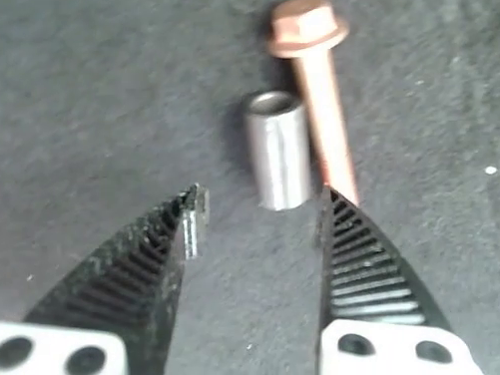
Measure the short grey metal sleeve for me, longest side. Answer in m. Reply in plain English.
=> 0.044 meters end to end.
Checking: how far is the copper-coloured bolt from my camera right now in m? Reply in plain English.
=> Roughly 0.141 meters.
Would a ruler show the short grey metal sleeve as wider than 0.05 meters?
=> no
